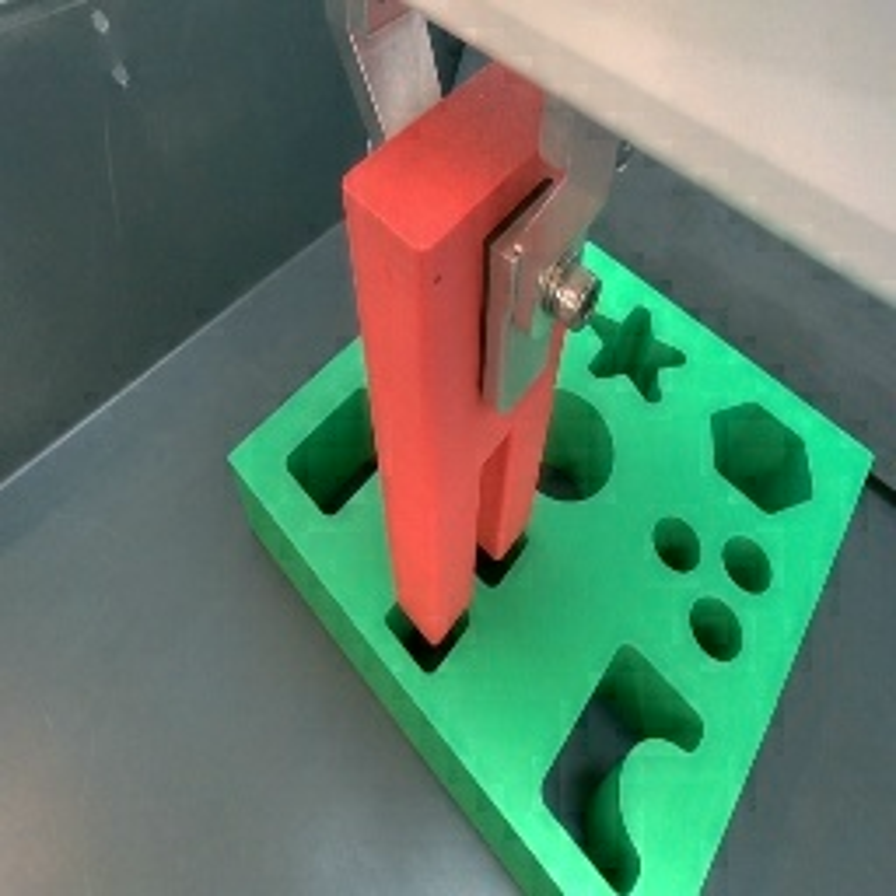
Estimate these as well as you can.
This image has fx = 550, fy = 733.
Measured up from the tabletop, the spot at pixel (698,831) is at 0.047 meters.
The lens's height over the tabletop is 0.260 meters.
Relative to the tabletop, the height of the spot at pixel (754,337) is 0.020 meters.
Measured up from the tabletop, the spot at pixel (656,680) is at 0.043 meters.
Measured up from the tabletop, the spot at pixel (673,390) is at 0.049 meters.
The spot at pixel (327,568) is 0.048 meters above the tabletop.
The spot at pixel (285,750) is 0.000 meters above the tabletop.
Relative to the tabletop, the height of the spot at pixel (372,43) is 0.207 meters.
